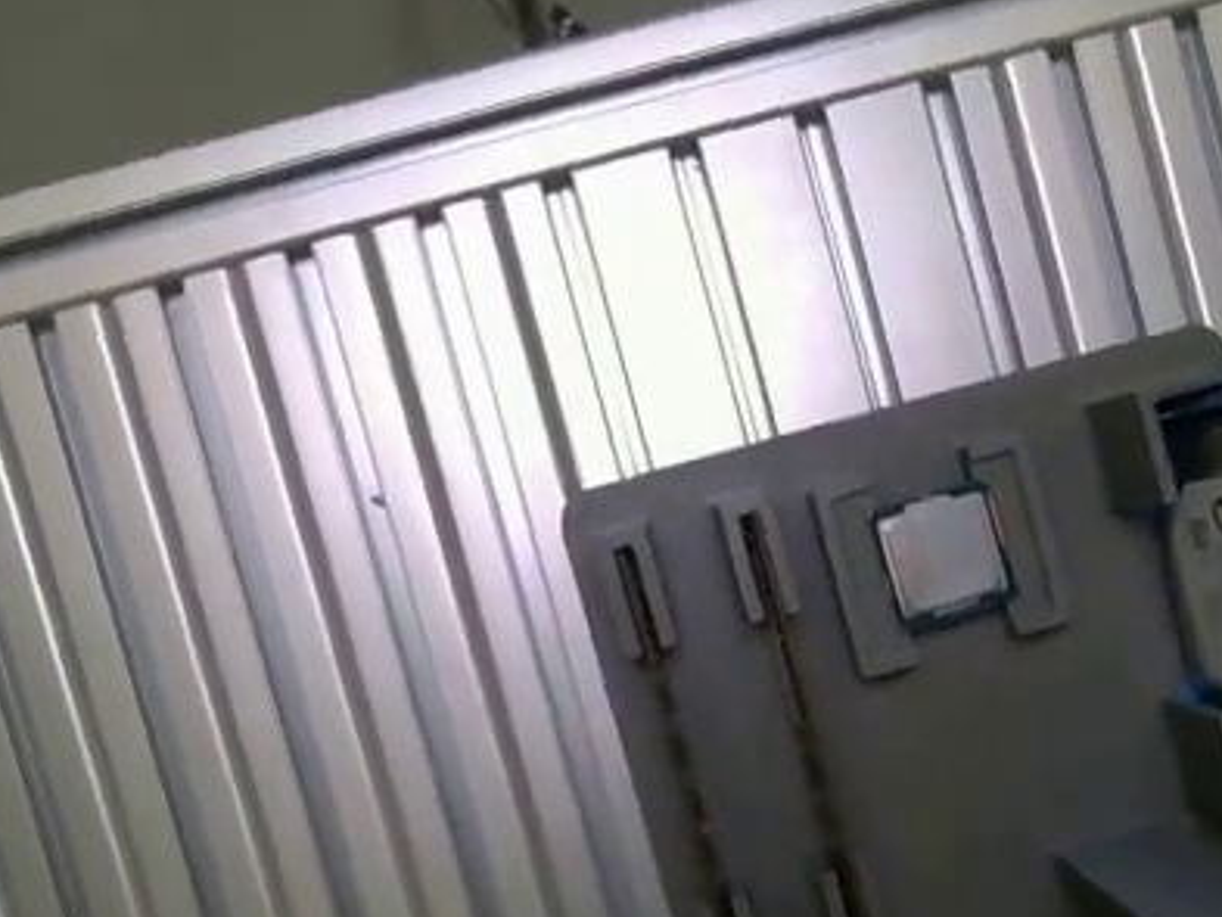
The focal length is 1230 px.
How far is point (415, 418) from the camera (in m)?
0.368
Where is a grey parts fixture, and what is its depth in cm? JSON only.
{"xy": [993, 769], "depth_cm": 36.9}
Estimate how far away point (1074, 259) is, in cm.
37.2
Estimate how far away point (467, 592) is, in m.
0.371
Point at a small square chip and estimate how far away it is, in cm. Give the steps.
Pixel: (937, 554)
Edges: (929, 499), (958, 614)
Apparent size = √((958 - 929)² + (614 - 499)²) = 119 px
Physical size ≈ 3.4 cm
Distance from the camera = focal length × physical size / apparent size = 1230 × 3.4 / 119 = 35.1 cm
